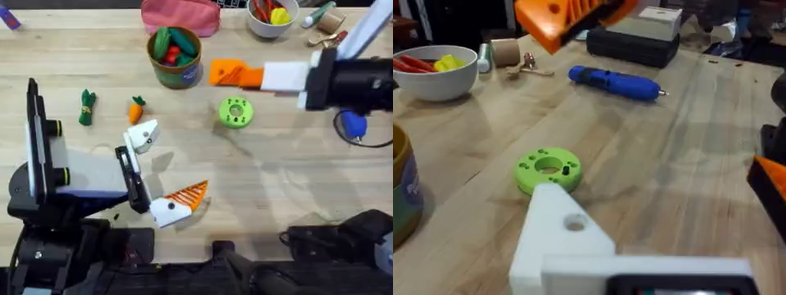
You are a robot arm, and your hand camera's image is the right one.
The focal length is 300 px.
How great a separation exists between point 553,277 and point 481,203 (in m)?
0.299

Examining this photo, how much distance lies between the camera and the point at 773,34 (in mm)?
1368

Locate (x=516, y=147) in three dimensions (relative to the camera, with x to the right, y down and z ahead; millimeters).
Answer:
(-112, 1, 477)

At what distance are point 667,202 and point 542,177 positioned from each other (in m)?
0.166

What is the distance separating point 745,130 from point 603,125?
267 millimetres

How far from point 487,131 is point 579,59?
39.0 centimetres

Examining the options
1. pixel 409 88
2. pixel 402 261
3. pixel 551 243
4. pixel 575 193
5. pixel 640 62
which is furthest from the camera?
pixel 640 62

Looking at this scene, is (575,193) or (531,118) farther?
(531,118)

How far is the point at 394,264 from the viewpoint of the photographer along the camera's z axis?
0.314 metres

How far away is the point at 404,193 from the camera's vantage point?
1.004ft

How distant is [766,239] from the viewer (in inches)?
13.44

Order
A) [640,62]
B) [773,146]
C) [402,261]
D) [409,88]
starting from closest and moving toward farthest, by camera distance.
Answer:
[402,261] → [773,146] → [409,88] → [640,62]

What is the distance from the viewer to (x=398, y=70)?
1.840ft

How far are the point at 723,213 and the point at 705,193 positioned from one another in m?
0.038

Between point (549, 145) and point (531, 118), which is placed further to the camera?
point (531, 118)

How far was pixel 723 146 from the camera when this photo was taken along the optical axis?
0.496m

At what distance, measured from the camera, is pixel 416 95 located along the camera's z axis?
1.823ft

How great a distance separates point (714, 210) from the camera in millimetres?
375

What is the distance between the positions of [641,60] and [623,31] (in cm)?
10.5

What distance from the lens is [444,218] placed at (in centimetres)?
36.2

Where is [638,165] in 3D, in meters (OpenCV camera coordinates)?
(0.076, 0.028, 0.447)

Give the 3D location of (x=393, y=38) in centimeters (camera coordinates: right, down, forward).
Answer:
(-90.9, -50.9, 147.0)

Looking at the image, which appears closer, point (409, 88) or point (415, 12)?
point (409, 88)
